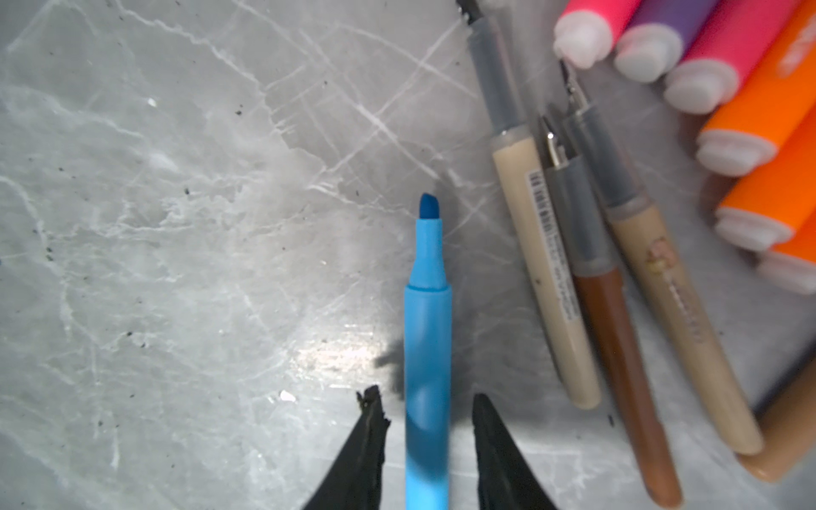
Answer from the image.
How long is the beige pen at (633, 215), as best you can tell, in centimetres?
It comes to about 12.5 cm.
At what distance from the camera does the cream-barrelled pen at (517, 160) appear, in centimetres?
Looks like 8.1 cm.
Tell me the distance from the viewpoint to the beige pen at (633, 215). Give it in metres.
That's 0.080 m.
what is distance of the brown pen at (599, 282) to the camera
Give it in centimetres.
Depth: 8.3 cm.
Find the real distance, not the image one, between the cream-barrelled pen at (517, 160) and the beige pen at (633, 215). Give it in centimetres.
Just about 3.5 cm.
